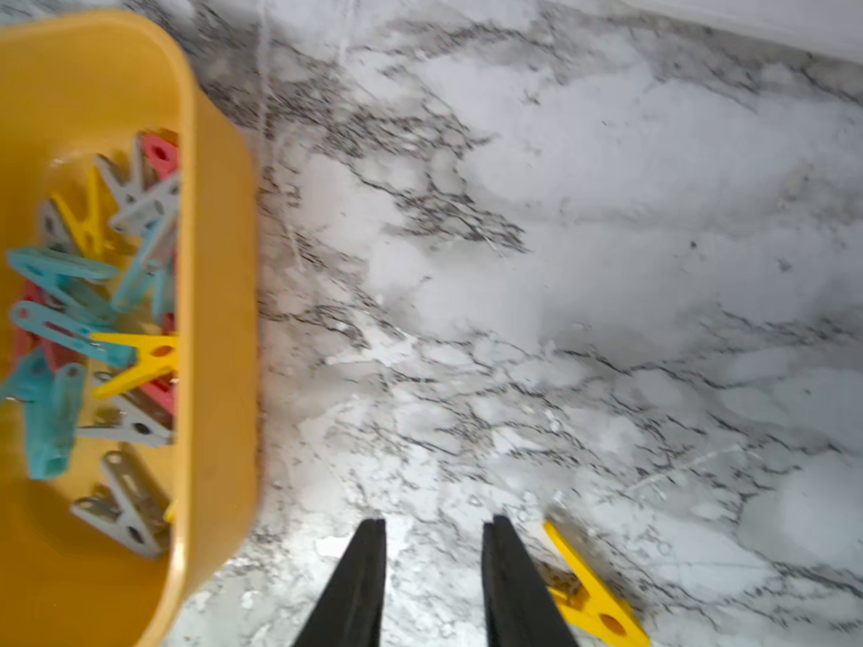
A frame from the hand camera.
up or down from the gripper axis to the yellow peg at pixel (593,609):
Down.
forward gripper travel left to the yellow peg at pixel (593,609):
3cm.
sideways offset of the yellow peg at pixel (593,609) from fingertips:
Right: 6cm.
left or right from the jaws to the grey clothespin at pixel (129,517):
Left.
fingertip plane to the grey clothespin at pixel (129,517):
7cm.
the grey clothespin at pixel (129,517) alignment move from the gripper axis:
Left: 15cm, down: 8cm.
